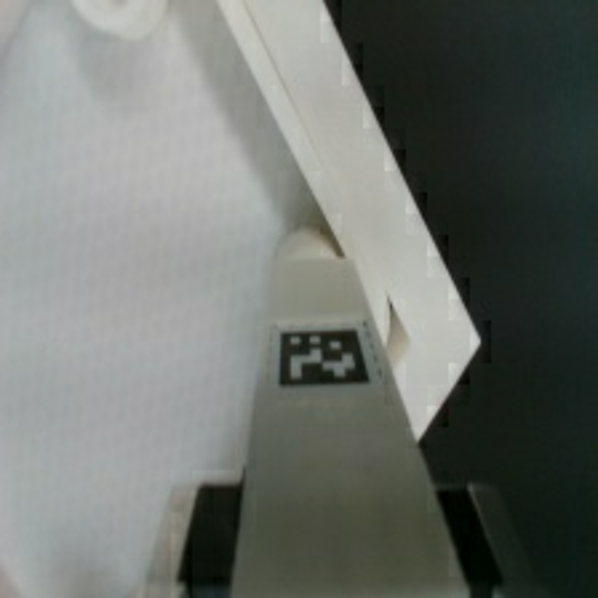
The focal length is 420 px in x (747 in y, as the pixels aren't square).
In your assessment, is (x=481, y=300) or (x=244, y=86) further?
(x=481, y=300)

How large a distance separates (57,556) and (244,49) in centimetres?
15.9

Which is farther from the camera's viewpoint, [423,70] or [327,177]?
[423,70]

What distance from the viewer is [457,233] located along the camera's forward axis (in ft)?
0.623

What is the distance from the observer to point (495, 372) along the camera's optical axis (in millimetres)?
200

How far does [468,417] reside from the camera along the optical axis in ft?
0.665

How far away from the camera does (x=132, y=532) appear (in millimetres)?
199

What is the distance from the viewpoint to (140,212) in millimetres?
179

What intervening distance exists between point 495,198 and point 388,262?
62mm

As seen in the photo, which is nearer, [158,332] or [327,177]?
[327,177]

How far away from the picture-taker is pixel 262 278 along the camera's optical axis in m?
0.186

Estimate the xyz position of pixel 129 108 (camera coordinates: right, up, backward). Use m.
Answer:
(-0.071, 0.043, -0.173)

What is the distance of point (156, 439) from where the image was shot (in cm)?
19.4

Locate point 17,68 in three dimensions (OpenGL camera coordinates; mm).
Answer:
(-114, 51, -168)

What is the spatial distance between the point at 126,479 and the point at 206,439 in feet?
0.126

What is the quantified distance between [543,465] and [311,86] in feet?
0.517

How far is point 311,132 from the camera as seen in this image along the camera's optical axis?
0.500 feet

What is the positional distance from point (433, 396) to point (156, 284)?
120 millimetres

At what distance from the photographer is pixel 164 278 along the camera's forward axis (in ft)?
0.603

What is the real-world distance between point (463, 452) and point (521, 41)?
0.354ft

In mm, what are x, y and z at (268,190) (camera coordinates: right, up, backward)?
(-15, 25, -181)
